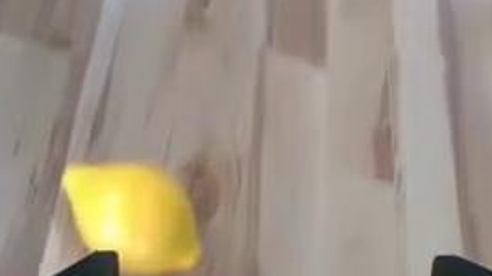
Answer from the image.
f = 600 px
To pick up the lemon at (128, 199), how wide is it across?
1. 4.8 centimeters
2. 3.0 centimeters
1. 4.8 centimeters
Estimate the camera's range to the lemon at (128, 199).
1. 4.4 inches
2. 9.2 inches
2. 9.2 inches
